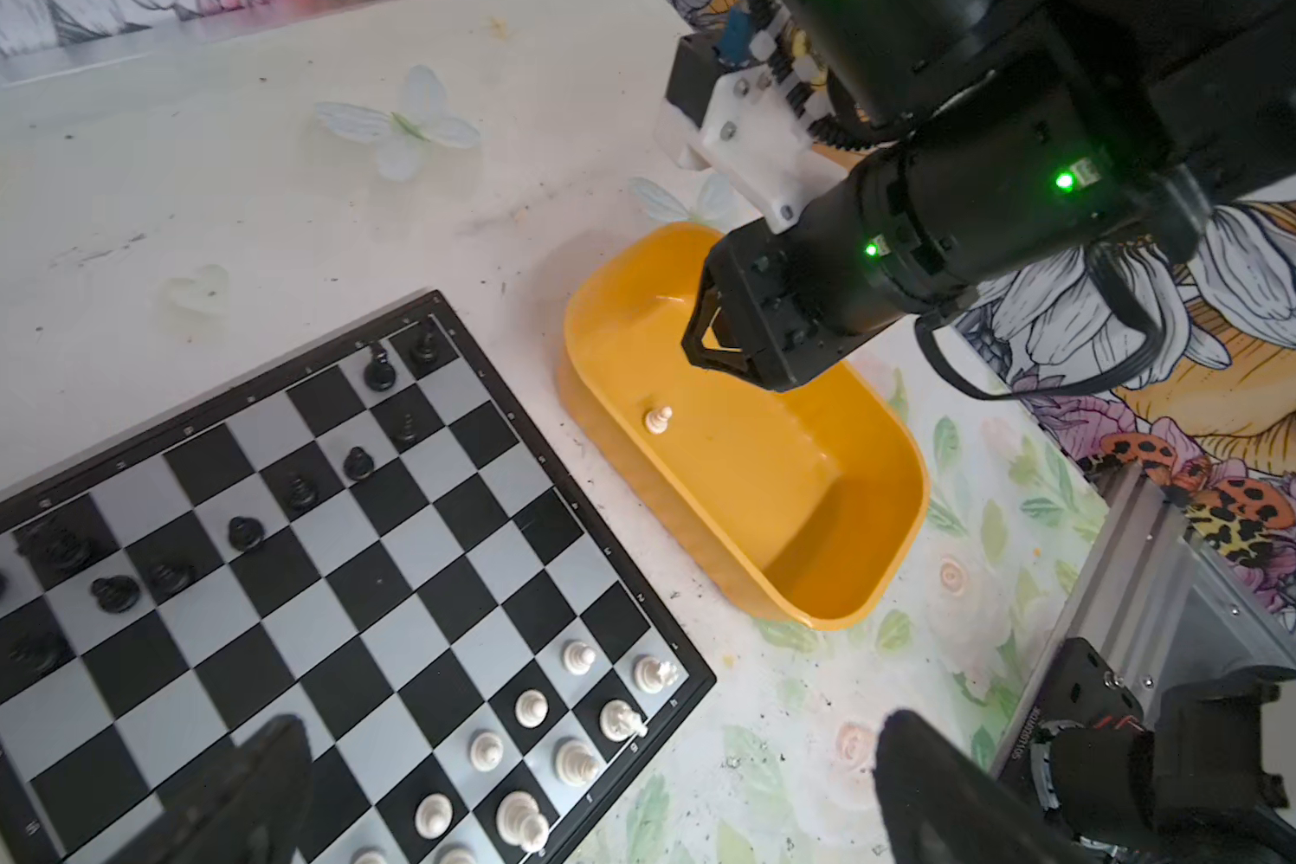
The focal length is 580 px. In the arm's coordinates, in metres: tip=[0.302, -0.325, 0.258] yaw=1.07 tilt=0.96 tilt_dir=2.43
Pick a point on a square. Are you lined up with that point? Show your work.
Square: pixel (441, 699)
Spot straight below the gripper: (459, 738)
Offset right in the image ≈ -0.010 m
Offset up in the image ≈ 0.016 m
Image right, in the arm's axes = (cos(yaw), sin(yaw)) = (cos(1.07), sin(1.07)) = (0.480, 0.877)
Image up, in the arm's axes = (-sin(yaw), cos(yaw)) = (-0.877, 0.480)
Move = offset right × image right + offset up × image up = -0.010 × (0.480, 0.877) + 0.016 × (-0.877, 0.480) = (-0.019, -0.001) m
Goal = tip + move = (0.302, -0.325) + (-0.019, -0.001) = (0.283, -0.326) m
Distance to move = √((-0.019)² + (-0.001)²) = 0.019 m
Lined up (within 0.02 m)? 0.019 < 0.02, so yes
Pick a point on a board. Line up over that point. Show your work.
Board: pixel (419, 583)
Spot straight below the gripper: (459, 738)
Offset right in the image ≈ -0.029 m
Offset up in the image ≈ 0.069 m
Image right, in the arm's axes = (cos(yaw), sin(yaw)) = (cos(1.07), sin(1.07)) = (0.480, 0.877)
Image up, in the arm's axes = (-sin(yaw), cos(yaw)) = (-0.877, 0.480)
Move = offset right × image right + offset up × image up = -0.029 × (0.480, 0.877) + 0.069 × (-0.877, 0.480) = (-0.074, 0.008) m
Goal = tip + move = (0.302, -0.325) + (-0.074, 0.008) = (0.228, -0.317) m
Distance to move = √((-0.074)² + 0.008²) = 0.074 m
Lined up already (within 0.02 m)? 0.074 ≥ 0.02, so no
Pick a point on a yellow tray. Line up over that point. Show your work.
Yellow tray: pixel (783, 482)
Spot straight below the gripper: (459, 738)
Offset right in the image ≈ 0.215 m
Offset up in the image ≈ 0.152 m
Image right, in the arm's axes = (cos(yaw), sin(yaw)) = (cos(1.07), sin(1.07)) = (0.480, 0.877)
Image up, in the arm's axes = (-sin(yaw), cos(yaw)) = (-0.877, 0.480)
Move = offset right × image right + offset up × image up = 0.215 × (0.480, 0.877) + 0.152 × (-0.877, 0.480) = (-0.030, 0.262) m
Goal = tip + move = (0.302, -0.325) + (-0.030, 0.262) = (0.272, -0.063) m
Distance to move = √((-0.030)² + 0.262²) = 0.264 m
Lined up already (within 0.02 m)? 0.264 ≥ 0.02, so no
